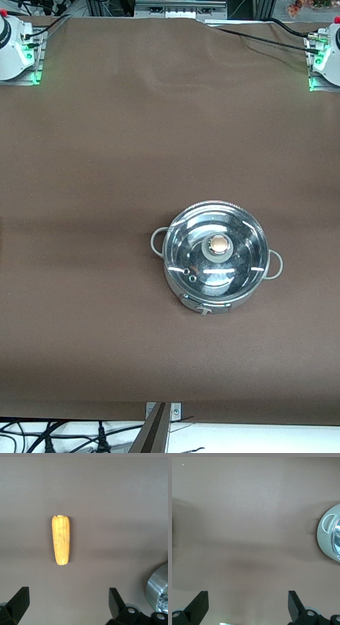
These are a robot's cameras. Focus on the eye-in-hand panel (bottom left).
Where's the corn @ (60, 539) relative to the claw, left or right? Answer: left
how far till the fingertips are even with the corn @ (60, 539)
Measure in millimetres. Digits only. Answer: 237
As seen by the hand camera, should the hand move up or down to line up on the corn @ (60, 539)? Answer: up
